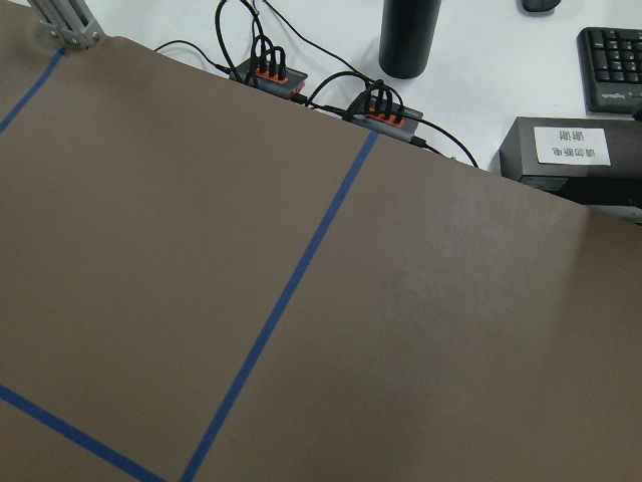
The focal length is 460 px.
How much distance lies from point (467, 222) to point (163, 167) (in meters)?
0.328

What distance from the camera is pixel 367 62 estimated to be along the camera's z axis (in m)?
0.676

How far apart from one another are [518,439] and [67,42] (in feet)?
2.165

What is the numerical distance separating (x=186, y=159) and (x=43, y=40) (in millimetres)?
270

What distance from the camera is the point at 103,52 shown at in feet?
1.864

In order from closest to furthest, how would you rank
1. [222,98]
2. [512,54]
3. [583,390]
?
[583,390]
[222,98]
[512,54]

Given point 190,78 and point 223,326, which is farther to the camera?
point 190,78

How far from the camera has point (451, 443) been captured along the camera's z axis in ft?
1.279

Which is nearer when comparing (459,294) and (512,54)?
(459,294)

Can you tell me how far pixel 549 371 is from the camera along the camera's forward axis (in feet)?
1.336

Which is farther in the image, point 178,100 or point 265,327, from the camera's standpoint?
point 178,100

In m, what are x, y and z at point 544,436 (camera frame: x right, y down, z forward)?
(0.187, 0.166, 0.388)

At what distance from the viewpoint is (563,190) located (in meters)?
0.543

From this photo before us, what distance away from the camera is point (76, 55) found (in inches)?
22.39

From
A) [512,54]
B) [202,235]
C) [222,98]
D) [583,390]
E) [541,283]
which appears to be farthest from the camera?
[512,54]

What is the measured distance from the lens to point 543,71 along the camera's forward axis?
2.143 feet

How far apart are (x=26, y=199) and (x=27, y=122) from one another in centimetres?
10.3

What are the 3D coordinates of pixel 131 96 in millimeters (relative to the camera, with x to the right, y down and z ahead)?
(-222, -167, 542)

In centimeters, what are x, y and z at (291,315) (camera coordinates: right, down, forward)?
(-2.8, 7.2, 43.7)

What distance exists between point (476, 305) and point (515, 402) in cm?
8.8

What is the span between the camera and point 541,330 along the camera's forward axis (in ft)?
1.379

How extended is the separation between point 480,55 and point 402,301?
42.8cm

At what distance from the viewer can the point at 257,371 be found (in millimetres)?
420
